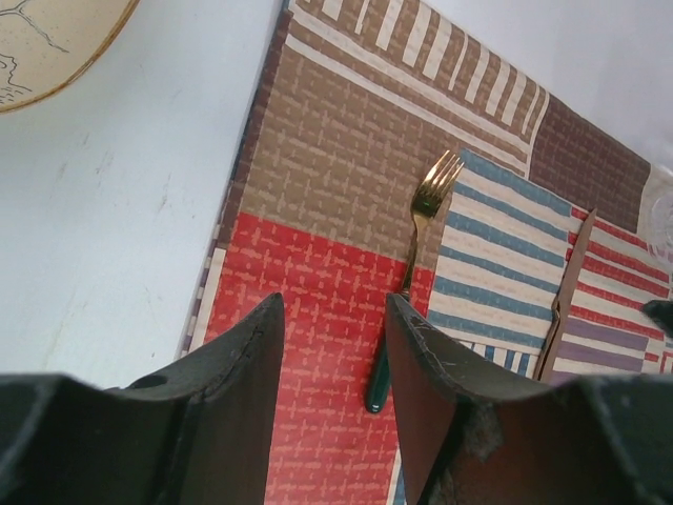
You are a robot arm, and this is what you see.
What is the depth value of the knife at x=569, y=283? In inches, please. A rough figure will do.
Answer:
15
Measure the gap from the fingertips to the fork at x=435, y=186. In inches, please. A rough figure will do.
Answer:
7
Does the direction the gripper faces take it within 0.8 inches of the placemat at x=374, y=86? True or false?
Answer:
False.
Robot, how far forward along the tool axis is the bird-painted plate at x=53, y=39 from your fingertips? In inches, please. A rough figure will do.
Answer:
4
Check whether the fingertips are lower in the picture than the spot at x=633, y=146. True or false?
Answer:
True.
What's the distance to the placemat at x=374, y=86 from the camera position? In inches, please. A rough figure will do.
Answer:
11
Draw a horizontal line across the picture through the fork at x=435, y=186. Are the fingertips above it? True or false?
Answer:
False.
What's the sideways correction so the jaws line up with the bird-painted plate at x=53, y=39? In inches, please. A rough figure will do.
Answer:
5 to the left
